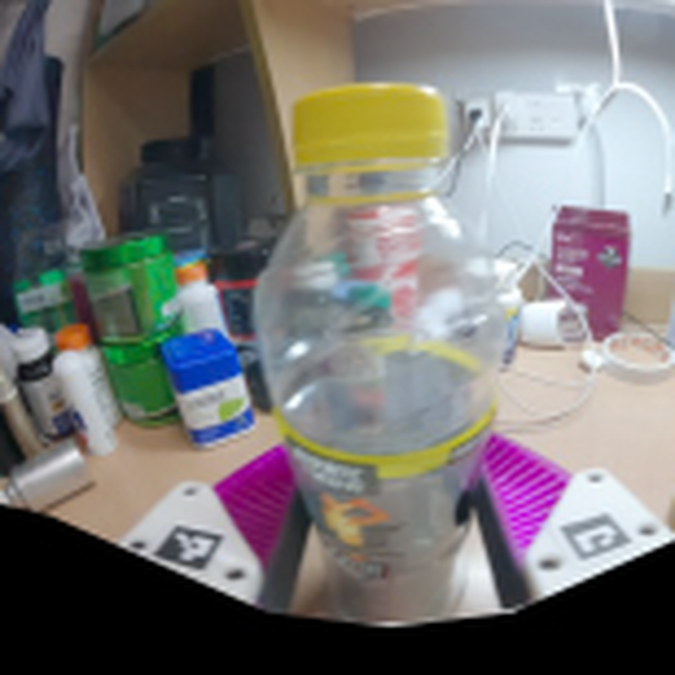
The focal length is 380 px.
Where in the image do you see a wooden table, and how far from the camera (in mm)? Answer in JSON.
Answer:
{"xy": [646, 440], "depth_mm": 236}

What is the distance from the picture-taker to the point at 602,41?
13.97 inches

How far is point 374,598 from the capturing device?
4.69 inches

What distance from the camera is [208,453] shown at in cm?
31.1

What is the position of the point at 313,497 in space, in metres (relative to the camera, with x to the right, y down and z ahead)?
(-0.008, 0.043, 0.097)

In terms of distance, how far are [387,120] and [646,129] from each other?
64.6 centimetres

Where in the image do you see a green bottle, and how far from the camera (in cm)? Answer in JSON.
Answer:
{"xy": [138, 317], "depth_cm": 30.4}

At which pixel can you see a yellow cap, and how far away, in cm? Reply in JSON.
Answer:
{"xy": [374, 129], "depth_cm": 6.2}

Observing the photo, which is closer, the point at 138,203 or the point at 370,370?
the point at 370,370

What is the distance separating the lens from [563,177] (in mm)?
496

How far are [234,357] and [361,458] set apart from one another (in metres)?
0.241

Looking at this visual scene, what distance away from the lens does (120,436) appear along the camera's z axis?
329 mm

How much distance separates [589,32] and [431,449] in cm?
68.4

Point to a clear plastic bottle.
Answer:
(383, 352)

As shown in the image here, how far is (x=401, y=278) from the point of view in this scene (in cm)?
6.8

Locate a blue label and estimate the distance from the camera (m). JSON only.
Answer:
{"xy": [203, 361], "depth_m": 0.288}

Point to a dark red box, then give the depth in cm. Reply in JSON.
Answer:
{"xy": [589, 265], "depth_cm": 38.0}

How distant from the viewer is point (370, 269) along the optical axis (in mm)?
68

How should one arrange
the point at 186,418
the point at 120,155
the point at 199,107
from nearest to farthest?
the point at 186,418 < the point at 120,155 < the point at 199,107

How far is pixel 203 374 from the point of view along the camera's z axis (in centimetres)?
29.0

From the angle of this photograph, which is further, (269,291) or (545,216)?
(545,216)

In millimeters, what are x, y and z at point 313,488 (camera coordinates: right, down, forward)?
(-7, 39, 94)

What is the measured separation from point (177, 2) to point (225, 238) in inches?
14.79
